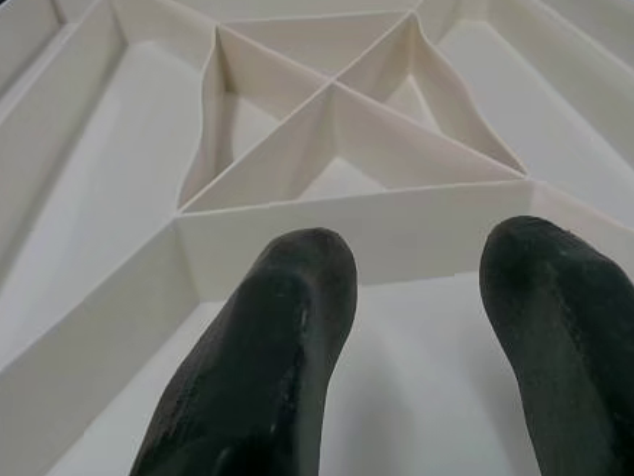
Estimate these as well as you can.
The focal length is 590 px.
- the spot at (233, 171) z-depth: 19.3 cm
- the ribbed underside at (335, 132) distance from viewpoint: 24.5 cm
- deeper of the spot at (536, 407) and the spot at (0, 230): The spot at (0, 230)
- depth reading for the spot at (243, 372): 6.3 cm
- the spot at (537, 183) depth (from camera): 17.7 cm
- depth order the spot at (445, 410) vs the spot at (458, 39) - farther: The spot at (458, 39)
